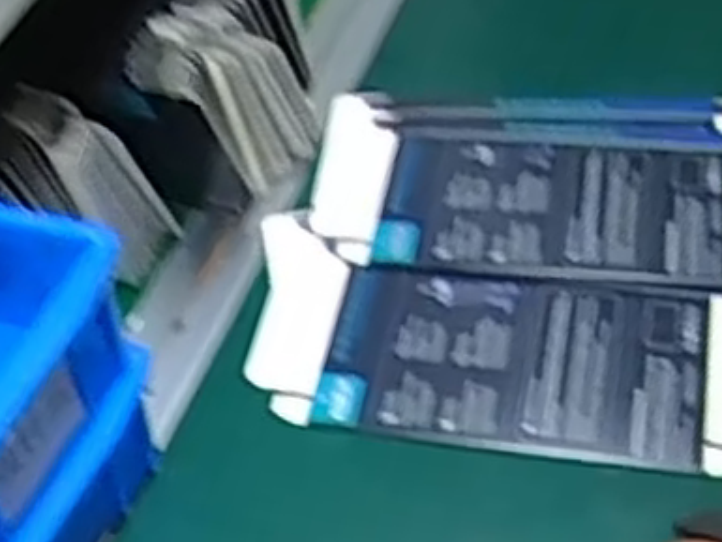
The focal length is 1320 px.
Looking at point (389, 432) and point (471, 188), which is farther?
point (471, 188)

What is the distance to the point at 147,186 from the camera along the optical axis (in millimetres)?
600

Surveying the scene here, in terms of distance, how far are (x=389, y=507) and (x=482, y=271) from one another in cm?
12.7

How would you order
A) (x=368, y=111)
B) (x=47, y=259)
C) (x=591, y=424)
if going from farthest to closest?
(x=368, y=111)
(x=591, y=424)
(x=47, y=259)

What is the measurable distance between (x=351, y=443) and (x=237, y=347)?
2.84 inches

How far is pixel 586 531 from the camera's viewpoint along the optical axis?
1.717 feet

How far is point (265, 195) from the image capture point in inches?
25.32

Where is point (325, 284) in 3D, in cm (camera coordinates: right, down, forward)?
(-1.6, 0.6, 61.1)

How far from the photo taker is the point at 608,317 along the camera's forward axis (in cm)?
57.8

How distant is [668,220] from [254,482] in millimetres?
229

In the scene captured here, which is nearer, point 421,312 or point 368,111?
point 421,312

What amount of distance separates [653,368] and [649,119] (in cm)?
16.0

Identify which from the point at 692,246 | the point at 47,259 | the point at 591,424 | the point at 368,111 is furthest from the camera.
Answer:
the point at 368,111

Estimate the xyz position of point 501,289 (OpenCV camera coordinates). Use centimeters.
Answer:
(6.3, 0.8, 59.5)

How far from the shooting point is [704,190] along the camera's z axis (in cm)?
62.2

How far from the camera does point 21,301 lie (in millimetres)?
500

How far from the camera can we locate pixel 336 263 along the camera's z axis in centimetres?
61.5

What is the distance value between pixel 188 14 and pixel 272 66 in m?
0.047

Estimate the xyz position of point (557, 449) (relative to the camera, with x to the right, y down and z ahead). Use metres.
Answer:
(0.081, 0.073, 0.537)

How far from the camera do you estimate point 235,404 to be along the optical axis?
0.556 m

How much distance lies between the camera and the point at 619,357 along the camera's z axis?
0.564 m

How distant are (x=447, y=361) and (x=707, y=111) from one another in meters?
0.201

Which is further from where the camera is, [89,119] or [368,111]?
[368,111]
